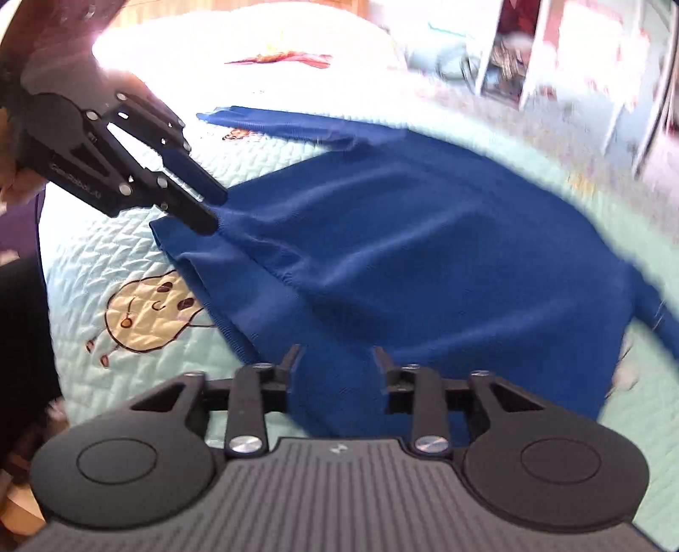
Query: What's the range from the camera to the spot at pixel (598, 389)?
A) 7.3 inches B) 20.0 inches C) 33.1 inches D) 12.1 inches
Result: A) 7.3 inches
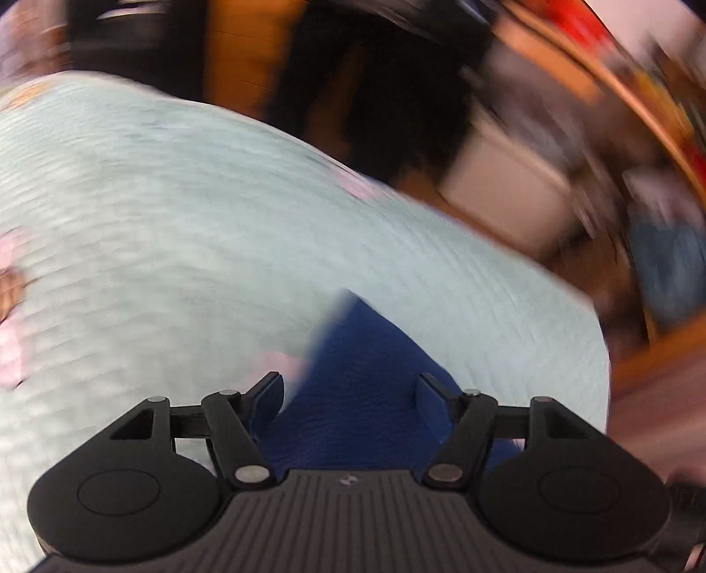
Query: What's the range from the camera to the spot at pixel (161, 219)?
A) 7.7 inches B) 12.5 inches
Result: A) 7.7 inches
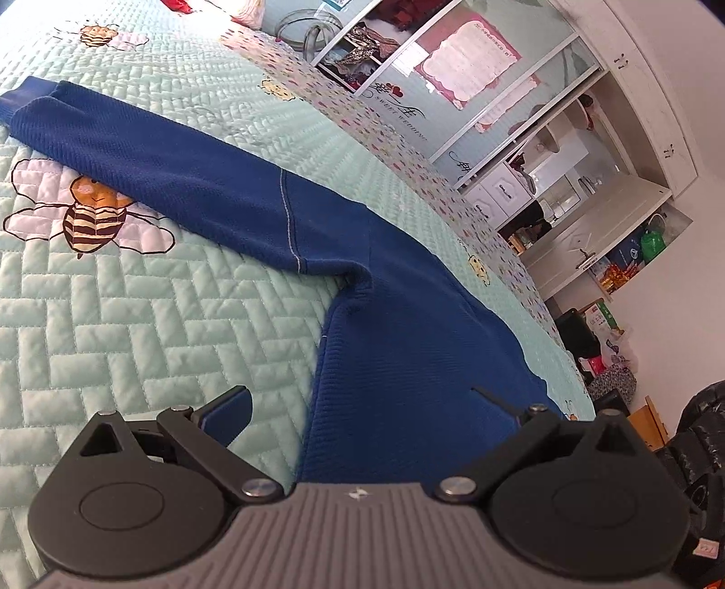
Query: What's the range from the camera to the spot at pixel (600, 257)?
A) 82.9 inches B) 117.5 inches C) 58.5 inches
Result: A) 82.9 inches
